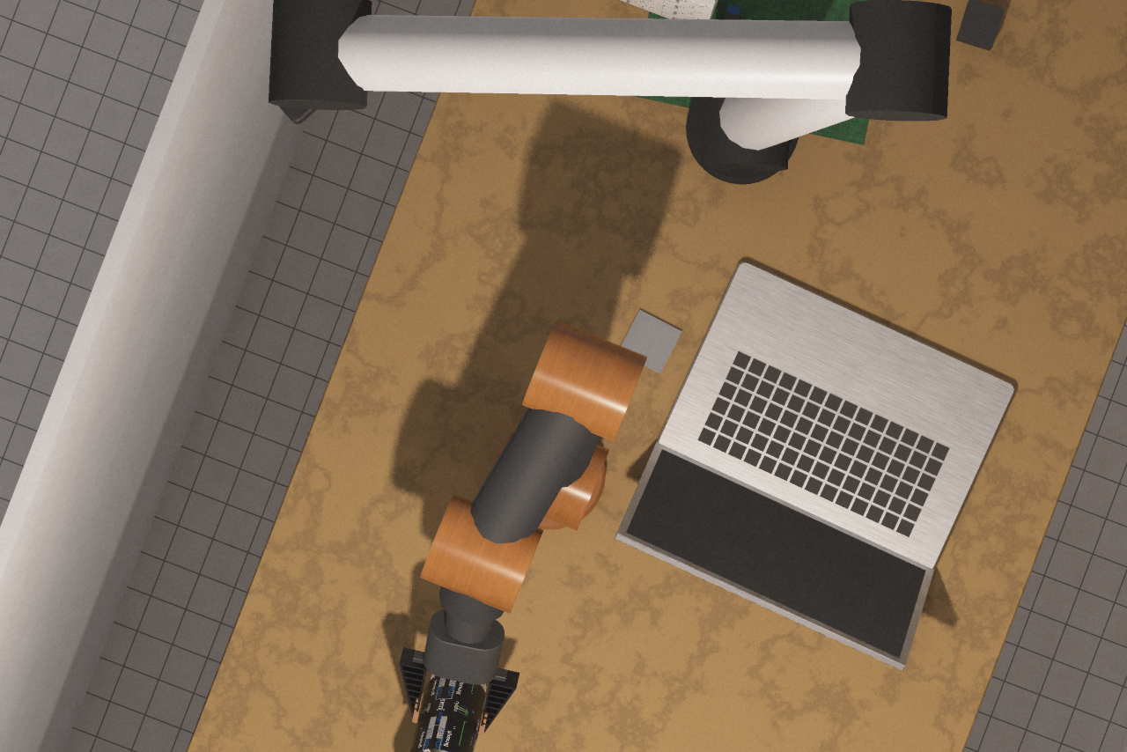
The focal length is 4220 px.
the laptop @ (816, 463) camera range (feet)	15.7
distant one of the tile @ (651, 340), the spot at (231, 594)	spot at (231, 594)
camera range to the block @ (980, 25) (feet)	15.7
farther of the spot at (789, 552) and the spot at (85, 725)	spot at (85, 725)
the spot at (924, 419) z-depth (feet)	15.7
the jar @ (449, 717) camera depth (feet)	15.3
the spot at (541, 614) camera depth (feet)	15.7
